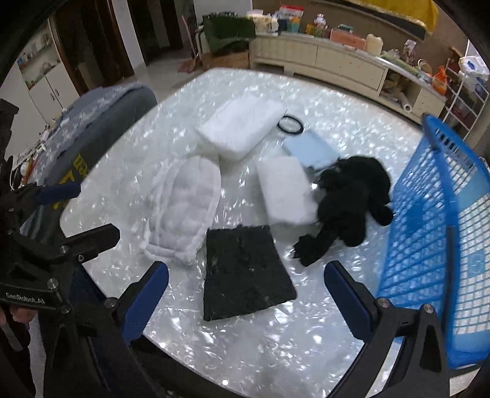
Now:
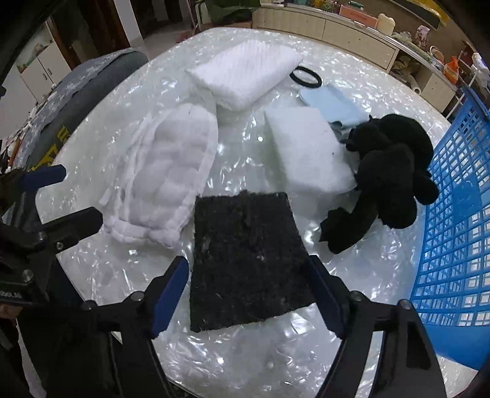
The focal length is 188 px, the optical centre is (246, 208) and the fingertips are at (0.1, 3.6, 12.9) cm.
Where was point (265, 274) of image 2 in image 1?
[254, 281]
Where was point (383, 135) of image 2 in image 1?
[345, 175]
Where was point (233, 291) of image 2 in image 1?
[233, 293]
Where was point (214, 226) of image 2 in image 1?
[220, 249]
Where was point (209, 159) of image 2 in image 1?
[215, 201]
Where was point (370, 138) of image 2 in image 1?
[332, 180]
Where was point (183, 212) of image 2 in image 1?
[198, 240]
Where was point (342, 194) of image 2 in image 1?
[311, 224]
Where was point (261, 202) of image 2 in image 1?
[251, 232]
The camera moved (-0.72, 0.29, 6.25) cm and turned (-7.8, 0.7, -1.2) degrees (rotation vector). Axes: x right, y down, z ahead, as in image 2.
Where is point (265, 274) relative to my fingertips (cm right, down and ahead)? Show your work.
Same point in image 1: (254, 281)
Lens distortion: too large to triangulate
Depth: about 11.4 cm
Right of the camera: about 1.2 cm
Down from the camera: about 4.2 cm
Offset = (right, down, depth) - fingertips = (1.2, 4.2, 11.4) - (0.1, 3.6, 12.9) = (1.1, 0.6, -1.5) cm
Between the fingers? yes
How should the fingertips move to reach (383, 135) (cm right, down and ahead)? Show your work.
Same point in image 1: (345, 175)
Lens distortion: too large to triangulate
Depth: about 11.3 cm
Right of the camera: about 11.1 cm
Down from the camera: about -5.9 cm
Offset = (right, down, depth) - fingertips = (11.1, -5.9, 11.3) - (0.1, 3.6, 12.9) = (11.0, -9.5, -1.6) cm
Between the fingers? no
